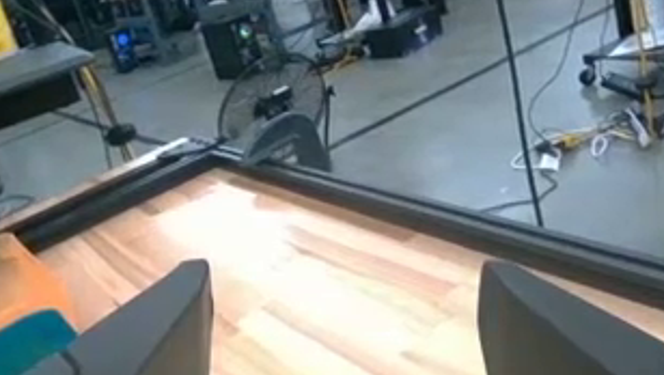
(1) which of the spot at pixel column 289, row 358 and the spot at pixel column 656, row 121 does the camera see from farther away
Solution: The spot at pixel column 656, row 121.
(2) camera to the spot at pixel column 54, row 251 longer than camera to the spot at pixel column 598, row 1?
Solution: Nope.
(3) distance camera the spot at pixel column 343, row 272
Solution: 515 millimetres.
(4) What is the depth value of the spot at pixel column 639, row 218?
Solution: 1948 millimetres.
